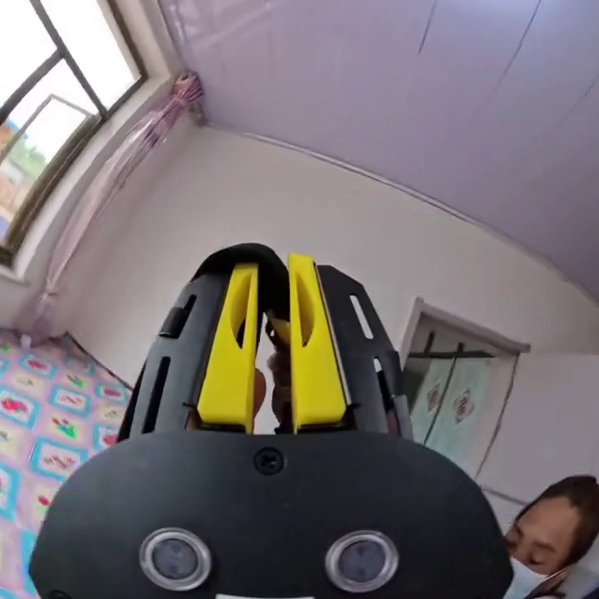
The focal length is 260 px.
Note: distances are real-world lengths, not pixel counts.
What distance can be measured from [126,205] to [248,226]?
962 mm

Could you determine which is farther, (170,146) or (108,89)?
(170,146)

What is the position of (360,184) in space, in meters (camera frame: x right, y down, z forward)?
(0.457, -0.813, 1.747)

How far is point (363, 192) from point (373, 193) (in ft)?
0.229

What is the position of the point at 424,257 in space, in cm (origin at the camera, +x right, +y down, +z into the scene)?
(85.6, -26.4, 166.9)

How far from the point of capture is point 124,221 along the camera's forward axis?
1610mm

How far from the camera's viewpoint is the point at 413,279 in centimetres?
163.9

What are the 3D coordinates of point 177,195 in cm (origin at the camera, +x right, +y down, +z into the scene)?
(-89.3, -74.6, 167.6)

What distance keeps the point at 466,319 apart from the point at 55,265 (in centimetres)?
272.1

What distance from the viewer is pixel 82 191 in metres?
1.207

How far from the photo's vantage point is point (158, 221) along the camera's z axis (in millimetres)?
1630

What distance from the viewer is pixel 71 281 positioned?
140.8 cm

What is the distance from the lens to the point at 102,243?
154.7cm

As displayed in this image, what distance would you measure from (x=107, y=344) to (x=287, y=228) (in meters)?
1.456

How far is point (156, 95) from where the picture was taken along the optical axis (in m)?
1.301

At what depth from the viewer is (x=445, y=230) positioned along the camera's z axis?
1716mm

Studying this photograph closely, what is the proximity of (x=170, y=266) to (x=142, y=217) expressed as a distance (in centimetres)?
48.6

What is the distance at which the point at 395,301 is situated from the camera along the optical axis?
1605mm

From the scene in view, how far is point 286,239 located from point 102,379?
1.527 metres
